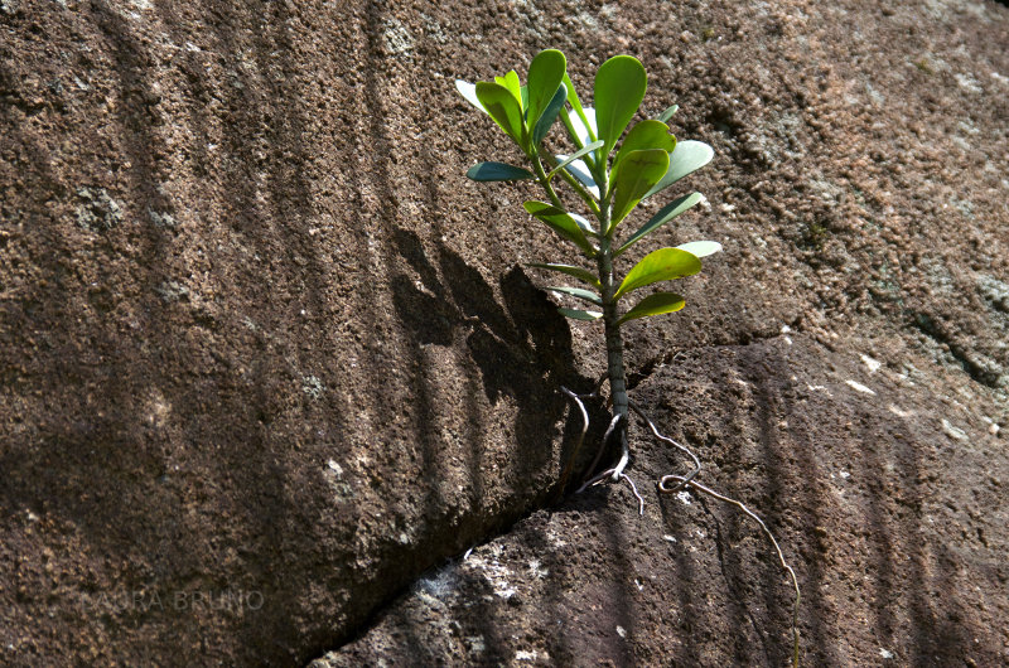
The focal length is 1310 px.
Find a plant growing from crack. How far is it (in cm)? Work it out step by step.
Pixel: (607, 201)
Endpoints: (551, 49), (793, 659)
Apparent size = √((793 − 551)² + (659 − 49)²) = 656 px
Physical size ≈ 38.6 cm
Distance from the camera = focal length × physical size / apparent size = 1310 × 38.6 / 656 = 77.1 cm
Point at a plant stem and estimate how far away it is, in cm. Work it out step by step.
Pixel: (613, 342)
Endpoints: (603, 206), (618, 478)
Apparent size = √((618 − 603)² + (478 − 206)²) = 272 px
Physical size ≈ 16.6 cm
Distance from the camera = focal length × physical size / apparent size = 1310 × 16.6 / 272 = 79.9 cm
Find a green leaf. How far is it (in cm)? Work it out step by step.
Pixel: (618, 96)
Endpoints: (604, 155), (627, 56)
Apparent size = √((627 − 604)² + (155 − 56)²) = 102 px
Physical size ≈ 5.9 cm
Distance from the camera = focal length × physical size / apparent size = 1310 × 5.9 / 102 = 75.8 cm
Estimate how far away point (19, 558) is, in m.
0.629
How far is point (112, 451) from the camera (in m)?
0.660
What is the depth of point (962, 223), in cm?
104.1
